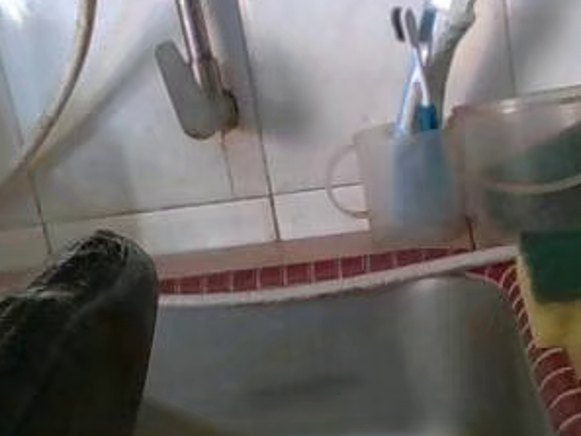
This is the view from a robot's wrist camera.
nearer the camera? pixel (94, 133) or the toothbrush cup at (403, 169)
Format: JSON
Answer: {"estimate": "toothbrush cup at (403, 169)"}
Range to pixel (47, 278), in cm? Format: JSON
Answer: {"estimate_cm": 8.3}
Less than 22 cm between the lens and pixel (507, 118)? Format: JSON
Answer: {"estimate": false}
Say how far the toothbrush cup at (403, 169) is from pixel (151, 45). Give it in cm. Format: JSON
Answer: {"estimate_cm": 21.4}
